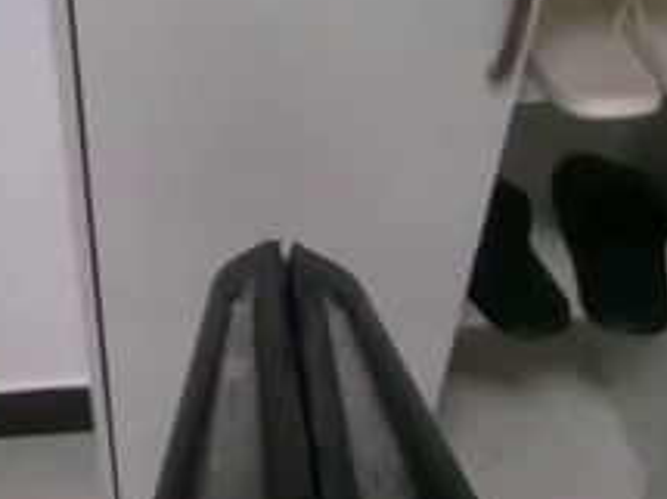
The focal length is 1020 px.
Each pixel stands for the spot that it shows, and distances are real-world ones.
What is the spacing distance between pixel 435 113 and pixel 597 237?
36.9 cm

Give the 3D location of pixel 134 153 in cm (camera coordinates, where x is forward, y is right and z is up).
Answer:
(57.1, -11.4, 5.4)

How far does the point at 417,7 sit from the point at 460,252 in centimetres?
19.3

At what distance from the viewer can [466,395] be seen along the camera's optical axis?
107.8 cm

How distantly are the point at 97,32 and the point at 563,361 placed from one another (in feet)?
2.455

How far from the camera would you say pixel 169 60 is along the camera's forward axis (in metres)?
0.540

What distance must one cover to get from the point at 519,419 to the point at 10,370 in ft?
1.789

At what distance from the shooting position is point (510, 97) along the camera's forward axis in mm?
621

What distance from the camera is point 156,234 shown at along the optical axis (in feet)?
2.024

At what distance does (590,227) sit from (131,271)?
0.473 m

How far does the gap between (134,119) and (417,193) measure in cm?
19.1

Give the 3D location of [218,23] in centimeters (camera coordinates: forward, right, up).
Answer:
(53.4, -6.1, 11.7)

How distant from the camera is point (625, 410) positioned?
3.484 ft

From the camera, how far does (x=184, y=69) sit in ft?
1.791

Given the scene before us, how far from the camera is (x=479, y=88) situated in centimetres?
61.0

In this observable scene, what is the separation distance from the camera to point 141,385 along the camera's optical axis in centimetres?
70.5

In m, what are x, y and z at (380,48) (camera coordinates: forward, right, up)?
(0.573, 0.023, 0.109)

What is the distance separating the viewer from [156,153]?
1.890 feet
